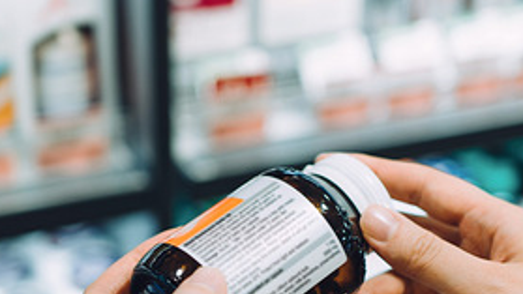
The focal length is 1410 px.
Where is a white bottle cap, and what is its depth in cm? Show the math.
Pixel: (353, 180)
Edges: (319, 161), (390, 205)
Apparent span = sqrt((390 - 319)**2 + (205 - 161)**2) = 84 px
Real span ~ 3.8 cm
Depth = focal length * real span / apparent span = 1410 * 3.8 / 84 = 63.8 cm
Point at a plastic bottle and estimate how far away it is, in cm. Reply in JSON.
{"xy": [268, 261], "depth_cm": 59.5}
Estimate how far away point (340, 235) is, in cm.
61.8
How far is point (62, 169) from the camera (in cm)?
84.9
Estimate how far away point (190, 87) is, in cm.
86.8
